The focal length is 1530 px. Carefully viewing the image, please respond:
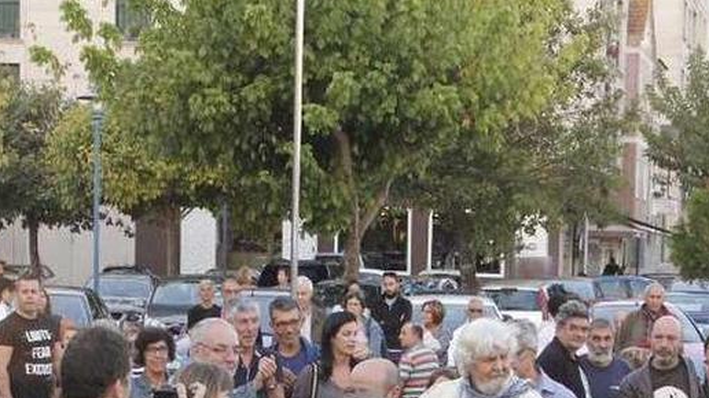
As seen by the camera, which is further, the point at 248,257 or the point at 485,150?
the point at 248,257

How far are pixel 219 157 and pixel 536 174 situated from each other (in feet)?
42.0

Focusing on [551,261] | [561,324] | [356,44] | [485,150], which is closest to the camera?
[561,324]

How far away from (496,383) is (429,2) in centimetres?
1528

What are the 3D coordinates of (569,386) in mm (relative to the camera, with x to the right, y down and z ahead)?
(1242, 1083, 8762)

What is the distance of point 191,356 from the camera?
719 cm

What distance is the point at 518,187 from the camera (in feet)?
108

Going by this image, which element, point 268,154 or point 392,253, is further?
point 392,253

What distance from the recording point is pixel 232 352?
7.12 m

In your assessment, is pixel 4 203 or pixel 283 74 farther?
pixel 4 203

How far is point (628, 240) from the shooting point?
6308cm

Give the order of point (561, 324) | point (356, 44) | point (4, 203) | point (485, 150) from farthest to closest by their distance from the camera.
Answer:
1. point (4, 203)
2. point (485, 150)
3. point (356, 44)
4. point (561, 324)

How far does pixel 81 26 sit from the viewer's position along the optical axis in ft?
69.8

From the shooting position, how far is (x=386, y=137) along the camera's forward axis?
72.7 feet

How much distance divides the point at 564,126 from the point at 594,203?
1.91 meters

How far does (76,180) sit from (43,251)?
10.5m

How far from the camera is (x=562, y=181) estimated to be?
33.8m

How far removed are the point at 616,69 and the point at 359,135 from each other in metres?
17.1

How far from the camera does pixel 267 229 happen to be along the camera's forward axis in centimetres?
2765

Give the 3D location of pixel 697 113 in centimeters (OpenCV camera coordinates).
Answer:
(1014, -254, 4494)

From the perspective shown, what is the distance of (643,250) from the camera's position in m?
68.3

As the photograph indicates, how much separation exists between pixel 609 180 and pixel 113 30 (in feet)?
51.4

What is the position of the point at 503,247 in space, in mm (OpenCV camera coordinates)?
(3410, 1115, 34805)
